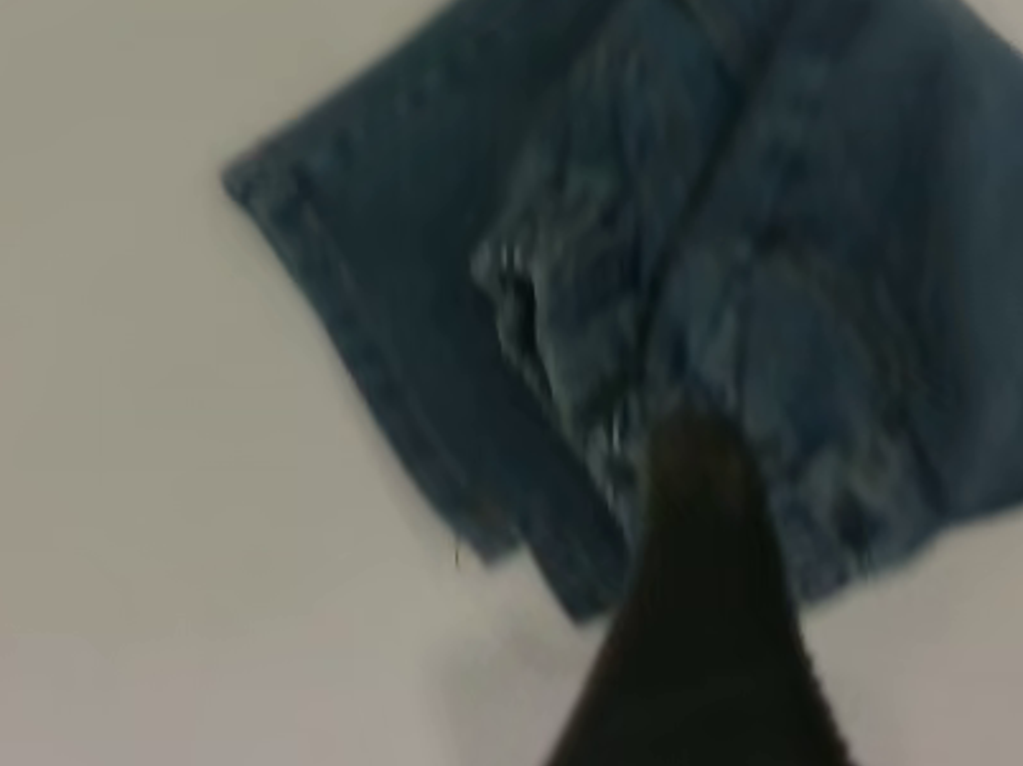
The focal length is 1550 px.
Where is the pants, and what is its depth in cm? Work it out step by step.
Pixel: (739, 209)
Endpoints: (420, 493), (1011, 47)
Span in pixels = √((1011 − 420)² + (493 − 47)²) = 740 px
True span ≈ 27.0 cm
Distance from the camera = focal length × true span / span in pixels = 1550 × 27.0 / 740 = 56.6 cm
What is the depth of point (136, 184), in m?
0.624
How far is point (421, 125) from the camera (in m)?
0.614
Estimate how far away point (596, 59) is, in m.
0.561
